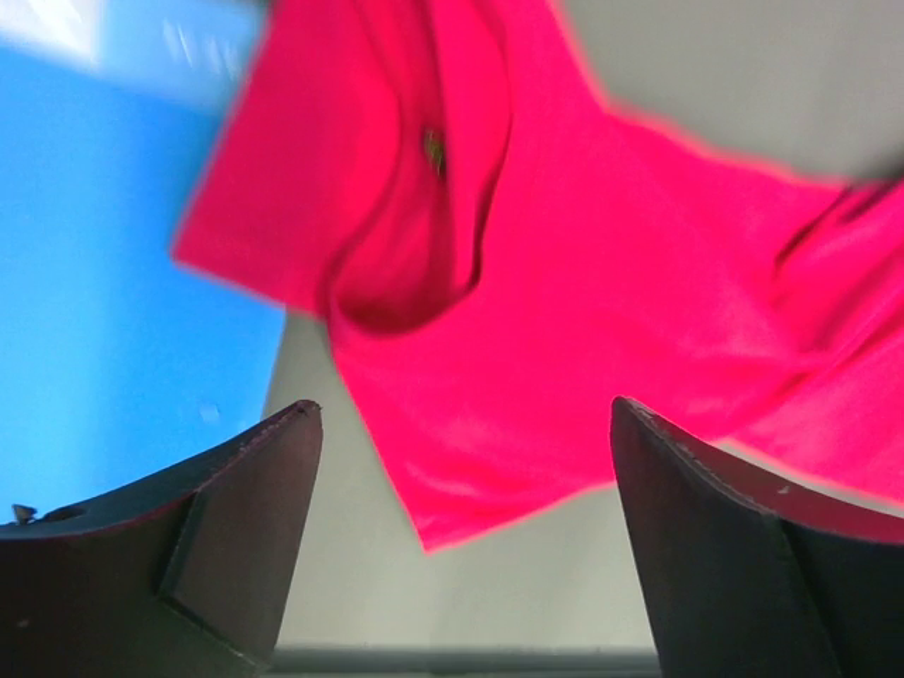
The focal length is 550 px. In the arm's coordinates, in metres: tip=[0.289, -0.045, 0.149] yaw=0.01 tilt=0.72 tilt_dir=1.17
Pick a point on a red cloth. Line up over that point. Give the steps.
Red cloth: pixel (588, 260)
Going straight down, the gripper lands at: (382, 329)
Error right in the image ~ 0.111 m
Error up in the image ~ 0.028 m
Image right, in the arm's axes = (cos(yaw), sin(yaw)) = (cos(0.01), sin(0.01)) = (1.000, 0.010)
Image up, in the arm's axes = (-sin(yaw), cos(yaw)) = (-0.010, 1.000)
Move = error right * image right + error up * image up = 0.111 * (1.000, 0.010) + 0.028 * (-0.010, 1.000) = (0.111, 0.029) m
Target = tip + move = (0.289, -0.045) + (0.111, 0.029) = (0.400, -0.016) m
Length of the move = sqrt(0.111**2 + 0.029**2) = 0.115 m
Lined up to begin with (within 0.02 m)? 0.115 >= 0.02, so no
